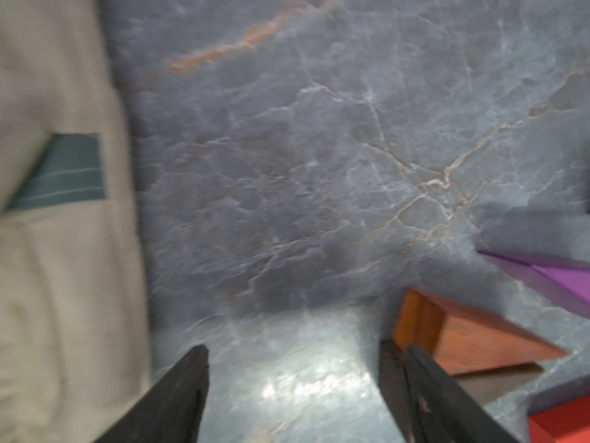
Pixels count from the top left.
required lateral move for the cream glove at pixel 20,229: left
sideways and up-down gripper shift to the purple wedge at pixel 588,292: right: 12 cm, up: 2 cm
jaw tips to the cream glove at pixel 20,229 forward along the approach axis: 2 cm
